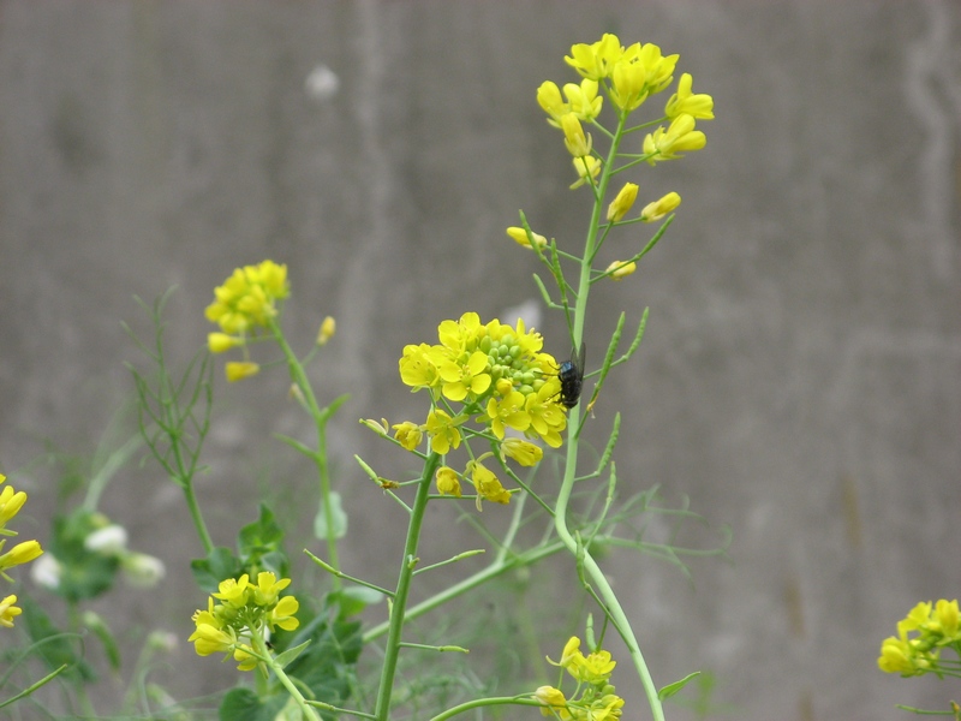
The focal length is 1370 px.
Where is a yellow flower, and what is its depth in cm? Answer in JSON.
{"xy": [249, 297], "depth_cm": 25.5}
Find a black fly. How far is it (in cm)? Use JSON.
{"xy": [572, 377], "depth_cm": 19.5}
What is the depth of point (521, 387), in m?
0.19
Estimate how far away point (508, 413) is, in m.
0.19
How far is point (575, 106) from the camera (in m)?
0.21
